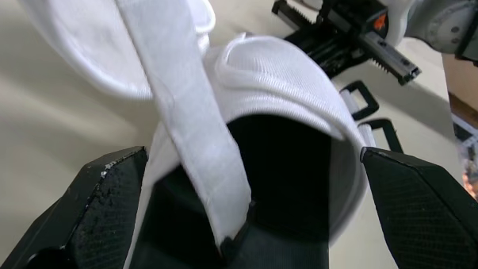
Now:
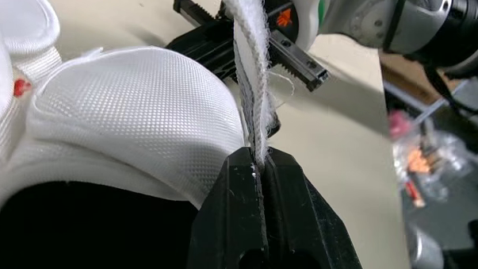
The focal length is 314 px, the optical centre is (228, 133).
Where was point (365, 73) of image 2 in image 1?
[431, 82]
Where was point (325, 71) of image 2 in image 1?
[417, 68]
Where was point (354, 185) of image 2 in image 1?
hidden
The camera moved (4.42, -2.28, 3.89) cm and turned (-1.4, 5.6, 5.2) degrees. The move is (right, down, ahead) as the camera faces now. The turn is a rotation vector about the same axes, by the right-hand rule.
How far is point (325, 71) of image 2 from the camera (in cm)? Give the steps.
Same point in image 1: (417, 68)
Lens distortion: small
With the camera's turn undone = (417, 68) rotated by (1.4, -5.6, -5.2) degrees = (372, 49)
Parallax in x = 372 - 325 = 47 px
Pixels from centre = 372 - 228 = 144 px
Depth = (focal length · move right - pixels from centre · move ahead) / parallax = (314 · 4.42 - 144 · 3.89) / 47 = (1387.88 - 560.16) / 47 = 827.72 / 47 = 17.6 cm
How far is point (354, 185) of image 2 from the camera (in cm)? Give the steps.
Same point in image 1: hidden, so can't triangulate
Estimated depth ≈ 23.2 cm
